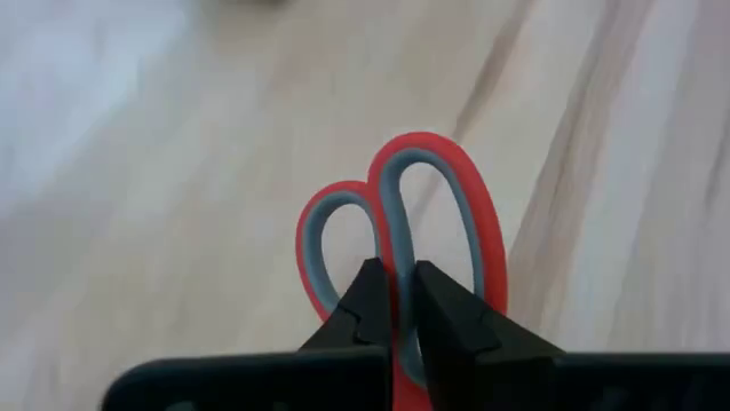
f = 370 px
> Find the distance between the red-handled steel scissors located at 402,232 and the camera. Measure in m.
0.10 meters.
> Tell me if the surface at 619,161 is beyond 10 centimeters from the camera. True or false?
True.
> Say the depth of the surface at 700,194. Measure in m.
0.17 meters.
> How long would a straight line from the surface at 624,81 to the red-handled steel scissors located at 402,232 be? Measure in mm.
177 millimeters.
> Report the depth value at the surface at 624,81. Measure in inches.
8 inches.
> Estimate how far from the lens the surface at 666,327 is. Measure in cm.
16 centimeters.
